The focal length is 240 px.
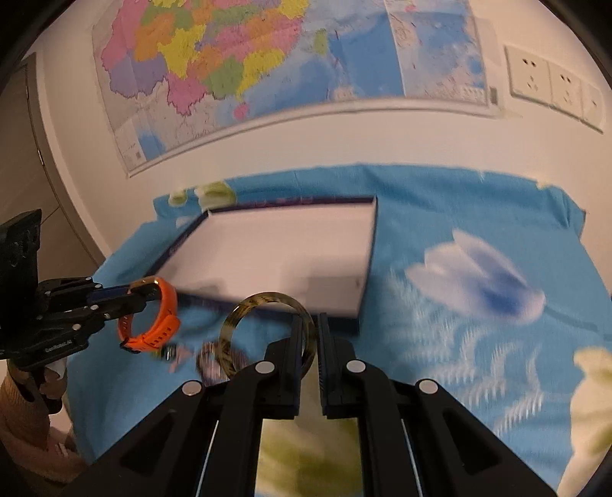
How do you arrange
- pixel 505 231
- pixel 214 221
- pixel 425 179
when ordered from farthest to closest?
pixel 214 221 > pixel 425 179 > pixel 505 231

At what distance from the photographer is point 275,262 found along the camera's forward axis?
28.2 cm

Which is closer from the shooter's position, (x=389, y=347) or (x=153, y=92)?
(x=389, y=347)

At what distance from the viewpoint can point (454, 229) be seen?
0.25 m

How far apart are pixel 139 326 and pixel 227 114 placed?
38.9 cm

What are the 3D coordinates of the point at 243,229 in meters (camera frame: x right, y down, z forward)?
(-0.102, -0.056, 0.359)

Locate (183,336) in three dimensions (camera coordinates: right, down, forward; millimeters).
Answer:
(-136, 79, 224)

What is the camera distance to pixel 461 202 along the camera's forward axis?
301mm

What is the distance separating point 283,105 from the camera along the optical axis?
0.32 metres

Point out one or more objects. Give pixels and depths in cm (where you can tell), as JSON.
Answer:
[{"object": "olive bangle", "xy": [245, 317]}, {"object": "map", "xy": [268, 57]}, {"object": "box", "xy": [291, 245], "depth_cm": 29.9}, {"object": "blue floral cloth", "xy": [459, 237], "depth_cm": 23.9}]

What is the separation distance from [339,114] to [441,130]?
0.16 metres

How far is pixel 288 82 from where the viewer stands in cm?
29.1

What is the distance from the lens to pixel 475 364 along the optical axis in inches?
5.33

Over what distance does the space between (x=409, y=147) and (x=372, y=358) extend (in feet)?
1.02

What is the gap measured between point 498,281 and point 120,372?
17.18 inches

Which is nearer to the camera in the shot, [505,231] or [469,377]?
[469,377]

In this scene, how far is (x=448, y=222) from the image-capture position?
263 mm

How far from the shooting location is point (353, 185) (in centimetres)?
36.0
